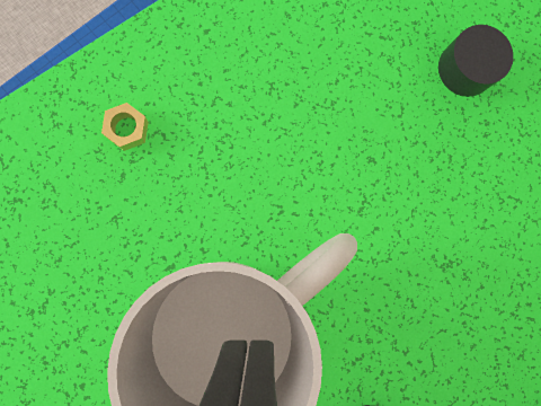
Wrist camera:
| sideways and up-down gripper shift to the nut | left 71 mm, then up 67 mm |
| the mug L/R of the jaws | left |
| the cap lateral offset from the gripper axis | right 108 mm |
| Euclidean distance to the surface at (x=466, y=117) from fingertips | 190 mm |
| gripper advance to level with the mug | 98 mm |
